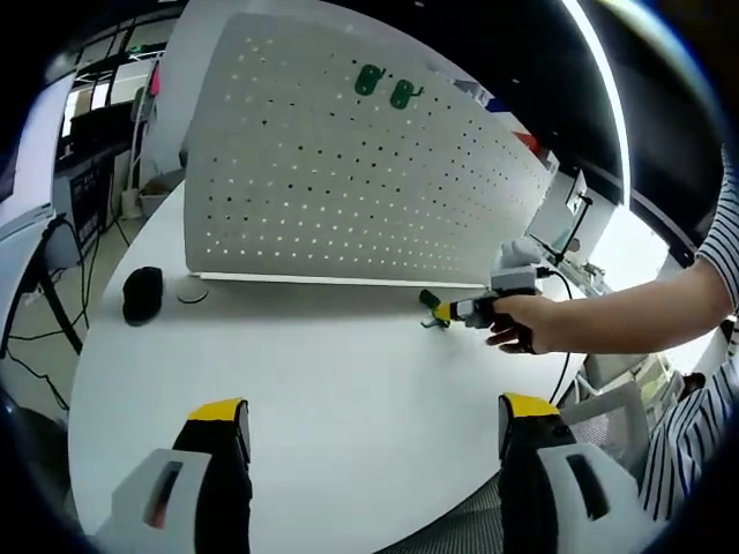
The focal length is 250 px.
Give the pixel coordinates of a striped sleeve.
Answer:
[693, 439]

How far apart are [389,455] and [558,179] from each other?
601.2 centimetres

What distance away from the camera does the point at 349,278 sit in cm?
42.2

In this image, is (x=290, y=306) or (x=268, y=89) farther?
(x=290, y=306)

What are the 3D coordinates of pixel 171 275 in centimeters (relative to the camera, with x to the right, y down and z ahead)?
(-30.7, -1.7, 28.2)

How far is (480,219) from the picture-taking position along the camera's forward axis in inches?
17.94

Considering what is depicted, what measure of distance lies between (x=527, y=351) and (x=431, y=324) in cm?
17.2

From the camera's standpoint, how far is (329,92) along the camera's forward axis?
21.8 cm

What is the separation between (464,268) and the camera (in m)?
0.539

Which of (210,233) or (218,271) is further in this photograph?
(218,271)

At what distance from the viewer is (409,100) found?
25.5 cm

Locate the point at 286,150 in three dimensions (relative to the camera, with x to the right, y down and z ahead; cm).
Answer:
(-10.2, -16.3, 25.0)

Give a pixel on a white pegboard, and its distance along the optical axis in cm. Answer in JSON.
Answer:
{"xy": [346, 185], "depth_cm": 31.1}

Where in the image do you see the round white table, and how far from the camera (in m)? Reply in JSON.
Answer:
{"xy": [301, 394], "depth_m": 0.236}

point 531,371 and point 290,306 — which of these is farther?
point 531,371

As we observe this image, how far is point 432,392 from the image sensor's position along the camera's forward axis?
294 mm

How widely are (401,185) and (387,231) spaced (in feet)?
0.263

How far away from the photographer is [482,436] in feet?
0.824

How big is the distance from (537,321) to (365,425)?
0.765ft

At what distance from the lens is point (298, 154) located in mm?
258
